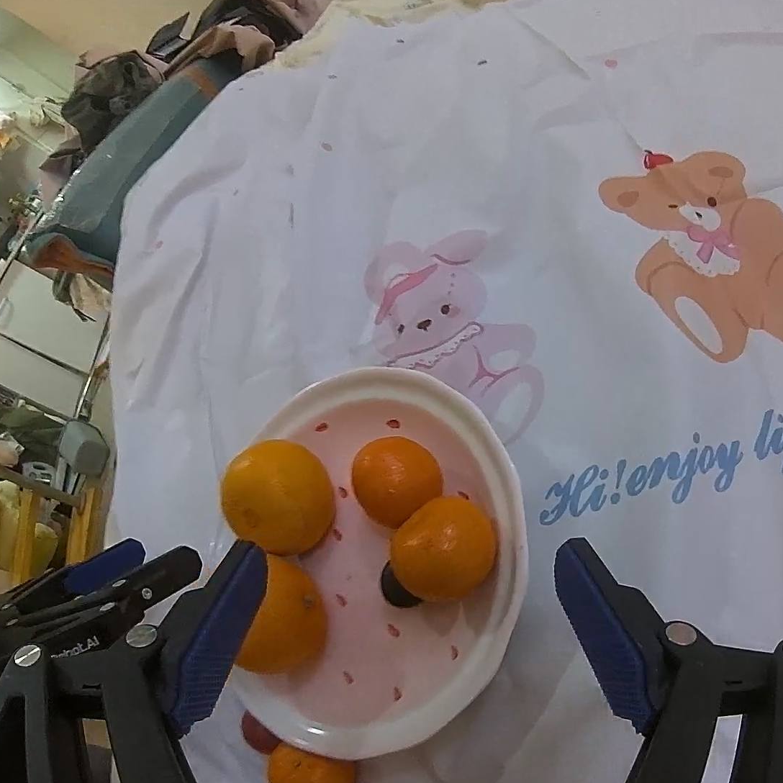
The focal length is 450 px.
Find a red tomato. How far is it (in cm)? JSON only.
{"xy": [258, 737], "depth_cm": 18.6}
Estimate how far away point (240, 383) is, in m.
0.31
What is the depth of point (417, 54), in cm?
37.9
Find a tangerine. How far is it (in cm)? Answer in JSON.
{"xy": [290, 627], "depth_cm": 18.6}
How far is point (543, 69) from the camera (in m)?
0.27
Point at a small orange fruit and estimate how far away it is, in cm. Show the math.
Location: (398, 477)
Opposite edges: (359, 503), (428, 450)
Size in the image = sqrt((428 - 359)**2 + (503 - 450)**2) = 87 px
Physical size ~ 3.9 cm
Distance from the camera = focal length * physical size / size in the image = 450 * 3.9 / 87 = 20.2 cm
